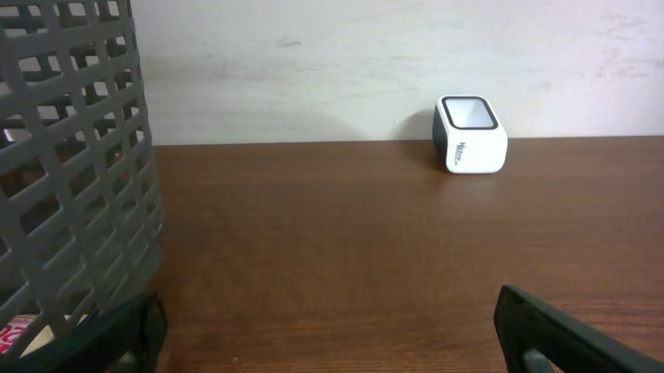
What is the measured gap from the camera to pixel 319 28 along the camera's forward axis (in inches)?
20.91

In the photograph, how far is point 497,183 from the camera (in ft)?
1.614

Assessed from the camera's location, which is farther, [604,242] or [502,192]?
[502,192]

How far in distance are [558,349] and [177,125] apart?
0.640 metres

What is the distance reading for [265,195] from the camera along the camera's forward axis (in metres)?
0.465

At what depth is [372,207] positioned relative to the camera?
43.9cm

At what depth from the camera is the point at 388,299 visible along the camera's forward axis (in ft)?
1.012

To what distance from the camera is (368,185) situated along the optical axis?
487 mm

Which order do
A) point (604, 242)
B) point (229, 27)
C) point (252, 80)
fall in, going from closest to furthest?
point (604, 242)
point (229, 27)
point (252, 80)

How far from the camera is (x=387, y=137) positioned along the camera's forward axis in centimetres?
63.0

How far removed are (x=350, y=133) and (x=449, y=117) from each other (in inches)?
7.13

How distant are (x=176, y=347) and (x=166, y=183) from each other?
29.0 centimetres

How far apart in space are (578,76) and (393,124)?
33.2 cm

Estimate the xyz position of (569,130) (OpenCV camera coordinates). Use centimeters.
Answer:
(45.0, -11.0, 63.7)

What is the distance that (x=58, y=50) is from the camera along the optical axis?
18.0 centimetres

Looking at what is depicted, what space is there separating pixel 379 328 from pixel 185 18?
519 mm

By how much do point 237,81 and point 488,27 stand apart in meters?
0.421

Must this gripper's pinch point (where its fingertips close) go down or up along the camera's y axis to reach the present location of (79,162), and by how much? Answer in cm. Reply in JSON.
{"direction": "up", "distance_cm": 4.9}

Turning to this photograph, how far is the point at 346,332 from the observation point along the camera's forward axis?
0.916 ft

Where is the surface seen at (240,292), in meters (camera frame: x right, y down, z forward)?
(-0.088, 0.099, 0.316)

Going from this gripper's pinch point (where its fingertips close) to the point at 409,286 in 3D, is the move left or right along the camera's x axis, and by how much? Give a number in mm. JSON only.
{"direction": "right", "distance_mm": 74}

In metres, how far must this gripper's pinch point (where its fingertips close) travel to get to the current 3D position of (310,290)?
0.233

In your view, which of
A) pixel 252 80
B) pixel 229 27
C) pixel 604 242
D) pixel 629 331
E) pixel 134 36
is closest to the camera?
pixel 134 36

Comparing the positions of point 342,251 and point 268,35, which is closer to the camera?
point 342,251

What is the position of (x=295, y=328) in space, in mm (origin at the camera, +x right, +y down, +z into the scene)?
(-32, 119, 281)

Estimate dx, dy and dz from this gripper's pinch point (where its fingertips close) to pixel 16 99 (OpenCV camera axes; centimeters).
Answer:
(-14.8, -7.5, 6.2)

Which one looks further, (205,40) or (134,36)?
(205,40)
